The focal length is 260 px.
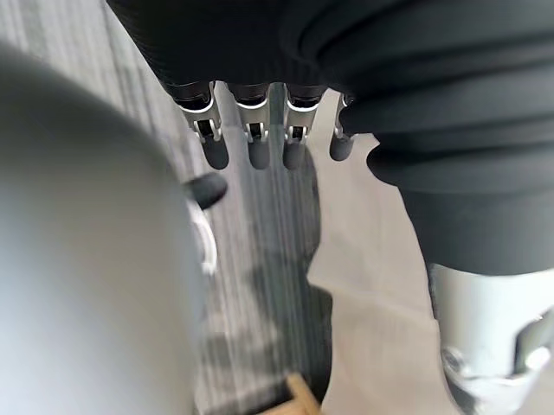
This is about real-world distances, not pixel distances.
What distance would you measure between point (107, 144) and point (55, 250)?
0.059 metres

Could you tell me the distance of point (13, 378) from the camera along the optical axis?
0.261ft

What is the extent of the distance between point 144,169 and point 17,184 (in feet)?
0.196

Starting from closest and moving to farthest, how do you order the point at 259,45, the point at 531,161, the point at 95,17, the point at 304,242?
the point at 531,161 → the point at 259,45 → the point at 95,17 → the point at 304,242

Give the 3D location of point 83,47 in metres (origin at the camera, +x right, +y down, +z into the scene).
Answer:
(-0.342, -0.286, 0.442)

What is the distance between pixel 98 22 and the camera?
446mm

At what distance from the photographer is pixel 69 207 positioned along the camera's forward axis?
104 mm

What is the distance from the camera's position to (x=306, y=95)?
12.2 centimetres

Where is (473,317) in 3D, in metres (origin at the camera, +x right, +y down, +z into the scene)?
(0.046, 0.025, 0.064)

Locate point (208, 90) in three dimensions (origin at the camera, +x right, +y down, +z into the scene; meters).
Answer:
(-0.032, -0.053, 0.111)

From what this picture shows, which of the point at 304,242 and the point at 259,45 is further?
the point at 304,242

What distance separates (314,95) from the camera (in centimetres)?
12.4

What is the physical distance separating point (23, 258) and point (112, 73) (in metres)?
0.510

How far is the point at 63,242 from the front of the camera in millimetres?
99

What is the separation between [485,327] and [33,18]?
667 millimetres

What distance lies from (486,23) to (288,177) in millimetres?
600

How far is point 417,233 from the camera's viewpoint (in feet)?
0.224

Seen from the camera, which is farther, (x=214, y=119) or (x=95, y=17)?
(x=95, y=17)

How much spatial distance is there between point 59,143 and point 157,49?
73 mm

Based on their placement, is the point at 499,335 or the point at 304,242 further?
the point at 304,242

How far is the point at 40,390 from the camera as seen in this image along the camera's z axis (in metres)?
0.086

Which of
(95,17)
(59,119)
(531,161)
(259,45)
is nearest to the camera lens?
(531,161)

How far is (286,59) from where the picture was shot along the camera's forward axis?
0.071 metres
